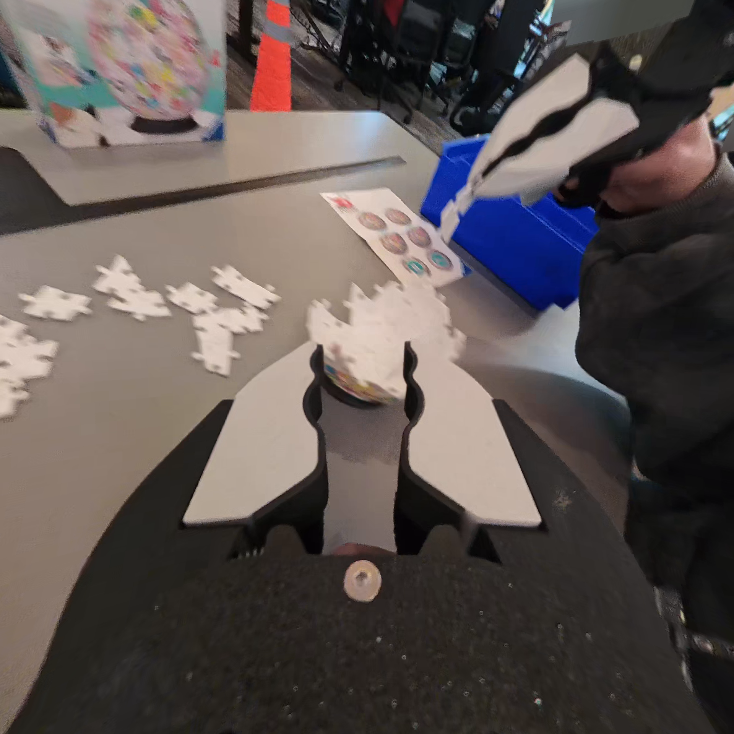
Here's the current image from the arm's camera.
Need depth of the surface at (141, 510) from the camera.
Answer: Around 2.5 in.
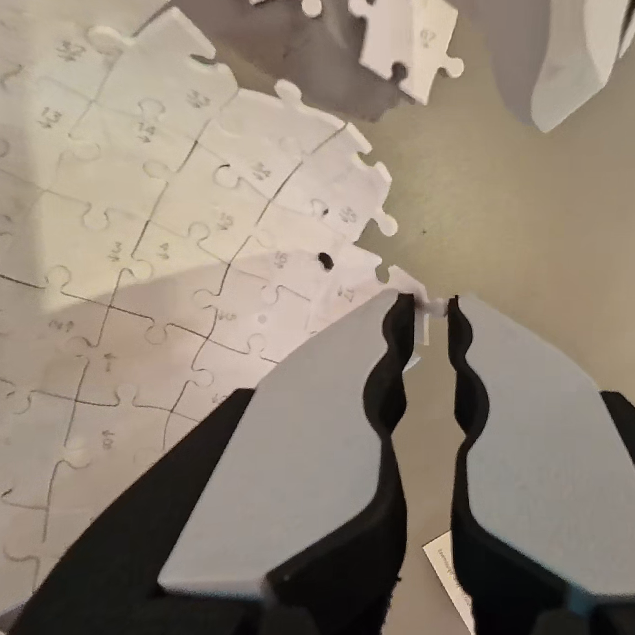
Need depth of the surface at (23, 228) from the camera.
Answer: Around 5.7 in.
